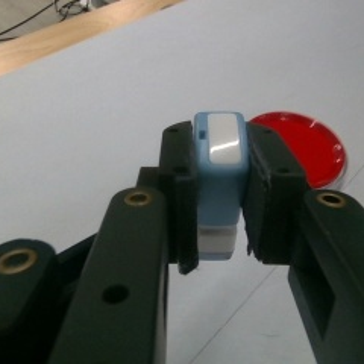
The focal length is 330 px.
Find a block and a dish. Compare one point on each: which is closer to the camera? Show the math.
Block: pixel (217, 178), depth ≈ 10.0 cm
Dish: pixel (306, 149), depth ≈ 23.5 cm
Compare the depths: 10.0 < 23.5
Closer to the camera: block
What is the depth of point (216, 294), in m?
0.178
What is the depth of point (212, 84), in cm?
30.7
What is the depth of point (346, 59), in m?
0.340
